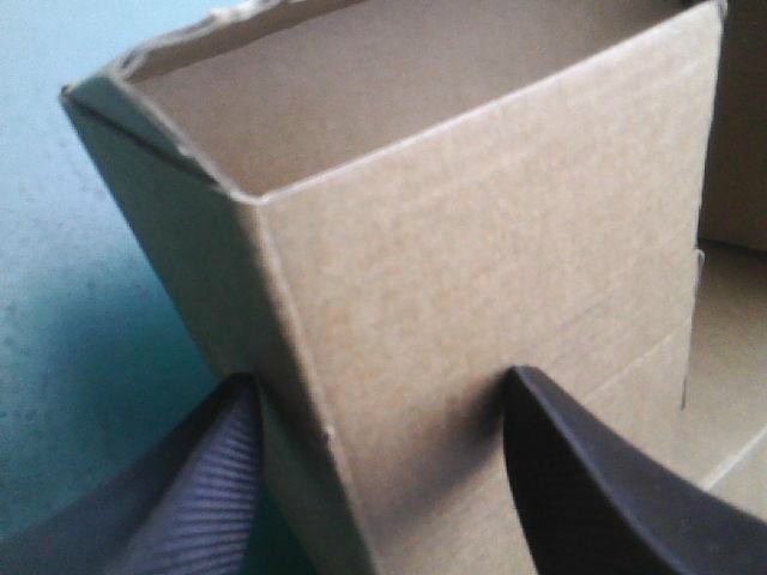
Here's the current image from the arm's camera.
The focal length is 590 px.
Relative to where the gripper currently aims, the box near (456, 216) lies 11 millimeters to the right and 45 millimeters up.
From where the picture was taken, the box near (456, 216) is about 95 millimeters away.
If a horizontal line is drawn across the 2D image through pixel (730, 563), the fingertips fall above it.
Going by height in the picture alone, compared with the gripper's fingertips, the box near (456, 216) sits higher.
